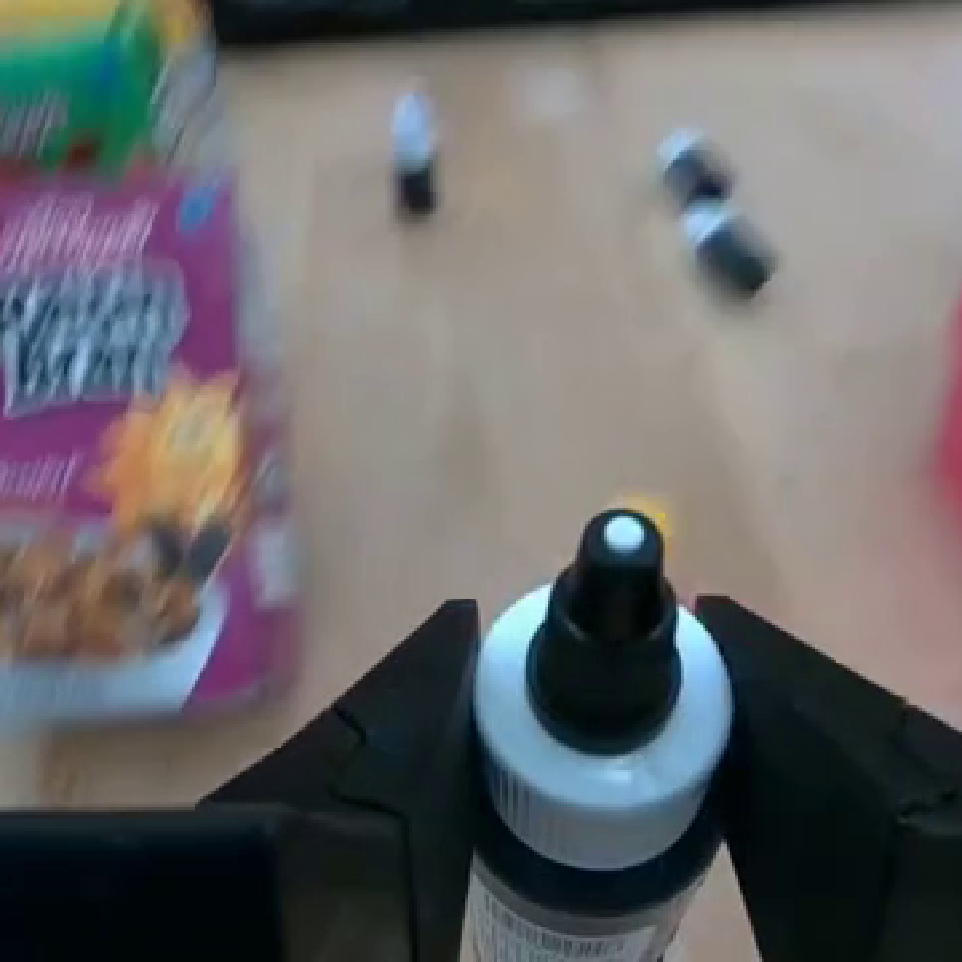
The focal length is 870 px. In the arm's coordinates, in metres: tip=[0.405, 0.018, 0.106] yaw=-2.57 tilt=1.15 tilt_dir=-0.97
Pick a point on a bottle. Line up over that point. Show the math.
Bottle: at (597, 690)
Spot straight below the gripper: (582, 927)
Error right in the image ~ 0.000 m
Error up in the image ~ -0.022 m, ignoring height (the point only appears above the landing spot because of the viewpoint)
Image right, in the arm's axes = (cos(yaw), sin(yaw)) = (cos(-2.57), sin(-2.57)) = (-0.841, -0.541)
Image up, in the arm's axes = (-sin(yaw), cos(yaw)) = (0.541, -0.841)
Move = error right * image right + error up * image up = 0.000 * (-0.841, -0.541) + (-0.022) * (0.541, -0.841) = (-0.012, 0.019) m
Target = tip + move = (0.405, 0.018) + (-0.012, 0.019) = (0.393, 0.037) m
Length of the move = sqrt((-0.012)**2 + 0.019**2) = 0.022 m
Lined up before the move (within 0.02 m)? 0.022 >= 0.02, so no
